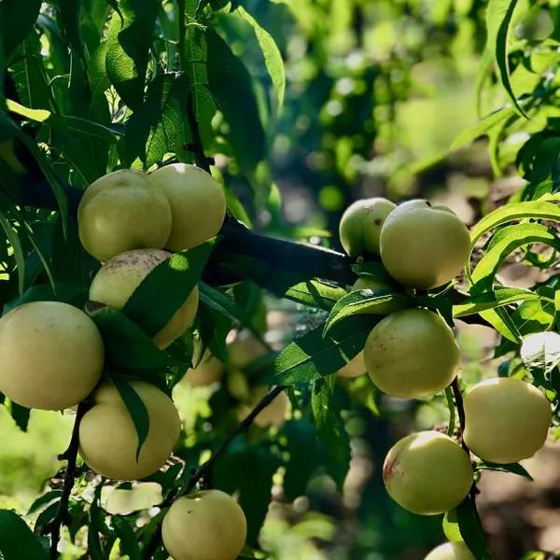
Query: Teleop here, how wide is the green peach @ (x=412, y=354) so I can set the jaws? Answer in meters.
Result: 0.06 m
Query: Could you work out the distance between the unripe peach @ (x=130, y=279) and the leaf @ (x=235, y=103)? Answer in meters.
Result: 0.15 m
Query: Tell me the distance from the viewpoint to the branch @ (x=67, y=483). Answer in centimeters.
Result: 96 cm
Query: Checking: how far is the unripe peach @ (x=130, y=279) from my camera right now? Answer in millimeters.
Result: 931 mm
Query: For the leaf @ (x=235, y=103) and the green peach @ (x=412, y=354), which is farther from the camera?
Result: the green peach
